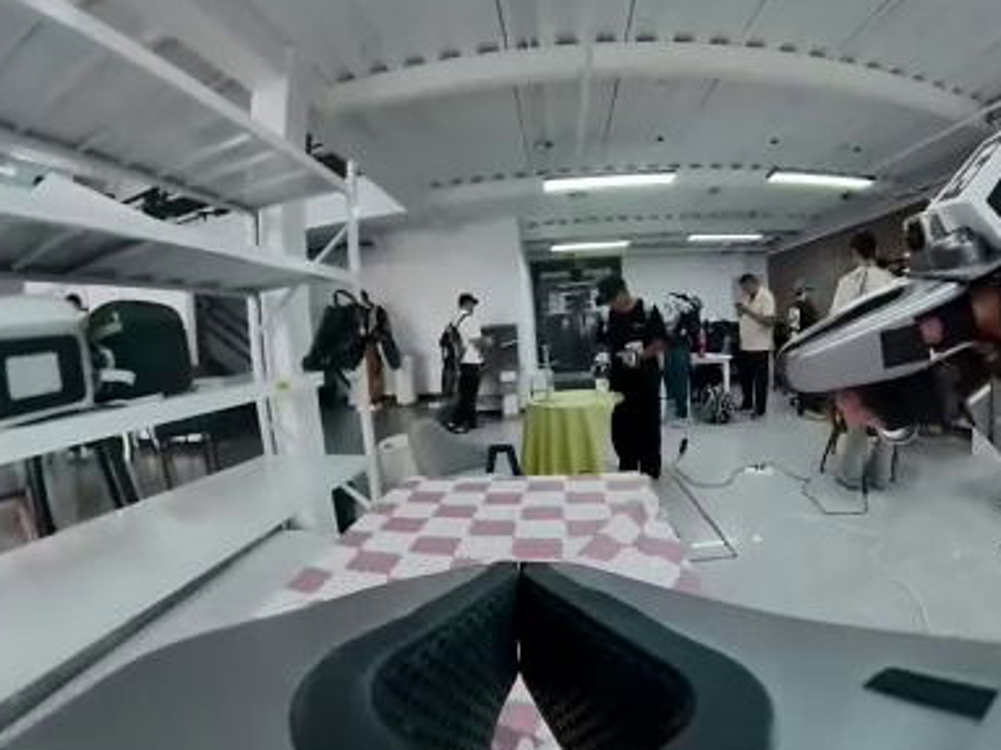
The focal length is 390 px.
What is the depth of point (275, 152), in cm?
120.2
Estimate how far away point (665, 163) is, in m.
3.823
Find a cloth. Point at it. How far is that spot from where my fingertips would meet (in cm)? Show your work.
Where the fingertips would meet: pixel (539, 547), depth ≈ 11.0 cm
Cloth: pixel (568, 424), depth ≈ 215.3 cm
Ahead = object depth - fingertip depth = 215.3 - 11.0 = 204.3 cm
Right of the fingertips ≈ 30.1 cm
Down from the fingertips ≈ 27.2 cm
Total distance = √(ahead² + right² + down²) = √(204.3² + 30.1² + 27.2²) = 208.3 cm
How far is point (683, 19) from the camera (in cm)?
176.7
